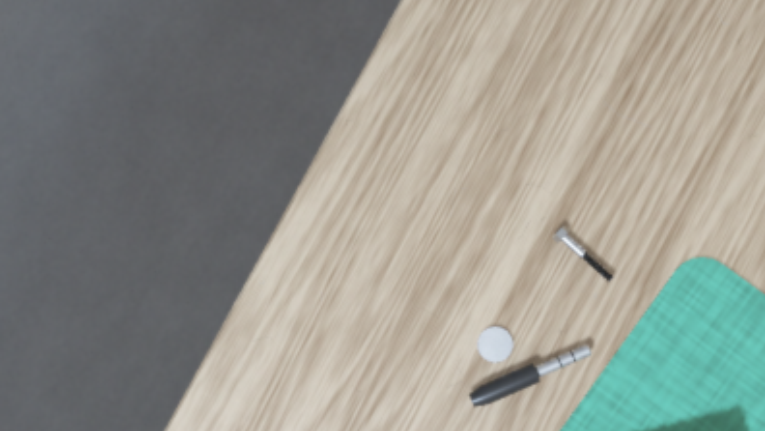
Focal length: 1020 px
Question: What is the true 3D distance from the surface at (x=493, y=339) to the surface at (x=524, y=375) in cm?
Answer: 2.6 cm

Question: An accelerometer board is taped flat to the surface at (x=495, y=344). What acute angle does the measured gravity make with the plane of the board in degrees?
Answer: 90°

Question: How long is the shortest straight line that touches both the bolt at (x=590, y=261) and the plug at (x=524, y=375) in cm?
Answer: 3.4 cm

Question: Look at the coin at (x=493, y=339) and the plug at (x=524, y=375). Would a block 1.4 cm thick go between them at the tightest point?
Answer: no

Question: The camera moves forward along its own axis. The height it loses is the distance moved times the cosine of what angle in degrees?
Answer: 9°

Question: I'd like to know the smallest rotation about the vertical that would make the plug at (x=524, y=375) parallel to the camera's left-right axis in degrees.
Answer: 23°

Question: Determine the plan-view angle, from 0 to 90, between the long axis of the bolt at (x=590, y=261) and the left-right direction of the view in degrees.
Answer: 43°

